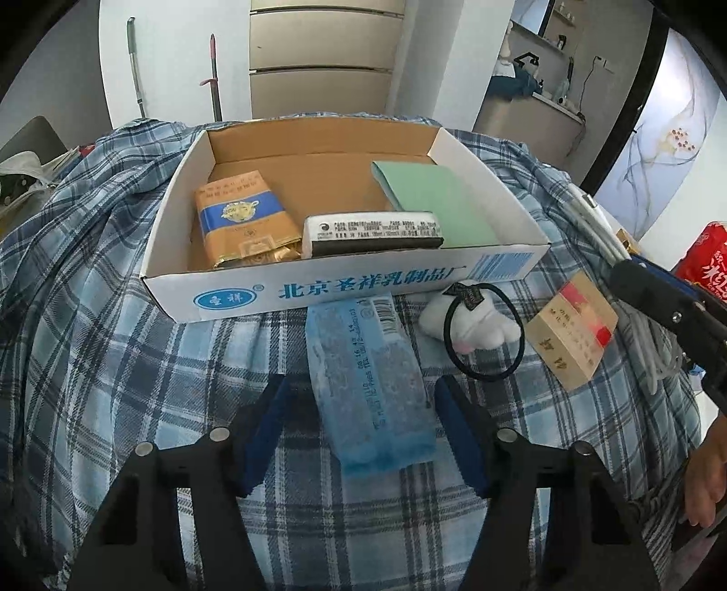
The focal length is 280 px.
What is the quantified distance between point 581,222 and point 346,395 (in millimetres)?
277

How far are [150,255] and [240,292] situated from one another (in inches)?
1.95

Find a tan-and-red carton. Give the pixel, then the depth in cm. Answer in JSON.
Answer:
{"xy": [572, 332], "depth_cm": 13.8}

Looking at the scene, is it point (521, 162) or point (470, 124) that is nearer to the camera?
point (521, 162)

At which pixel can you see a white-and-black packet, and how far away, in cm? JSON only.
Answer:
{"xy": [373, 231], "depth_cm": 12.1}

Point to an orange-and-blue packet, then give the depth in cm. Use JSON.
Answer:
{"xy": [240, 217], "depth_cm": 15.0}

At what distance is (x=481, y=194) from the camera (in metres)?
0.21

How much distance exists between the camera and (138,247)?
15.1cm

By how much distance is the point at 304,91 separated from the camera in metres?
0.77

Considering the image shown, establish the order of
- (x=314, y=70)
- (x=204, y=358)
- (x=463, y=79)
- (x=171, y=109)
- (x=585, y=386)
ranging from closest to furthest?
1. (x=204, y=358)
2. (x=585, y=386)
3. (x=314, y=70)
4. (x=463, y=79)
5. (x=171, y=109)

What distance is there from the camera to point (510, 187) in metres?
0.27

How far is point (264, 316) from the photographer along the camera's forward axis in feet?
0.46

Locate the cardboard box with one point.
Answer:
(319, 296)

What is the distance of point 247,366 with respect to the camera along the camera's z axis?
12.5cm

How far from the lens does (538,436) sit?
123 millimetres

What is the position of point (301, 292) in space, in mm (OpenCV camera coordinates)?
(-29, -7, 131)

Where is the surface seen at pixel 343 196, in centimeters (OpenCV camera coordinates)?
(-1.5, -8.6, 20.6)

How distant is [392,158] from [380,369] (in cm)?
23.1

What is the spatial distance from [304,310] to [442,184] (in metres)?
0.14

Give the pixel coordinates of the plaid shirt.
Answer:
(91, 340)

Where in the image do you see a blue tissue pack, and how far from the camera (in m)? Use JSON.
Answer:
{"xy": [367, 376], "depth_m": 0.102}

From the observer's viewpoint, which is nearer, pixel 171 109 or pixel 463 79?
pixel 463 79

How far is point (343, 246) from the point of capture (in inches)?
4.63
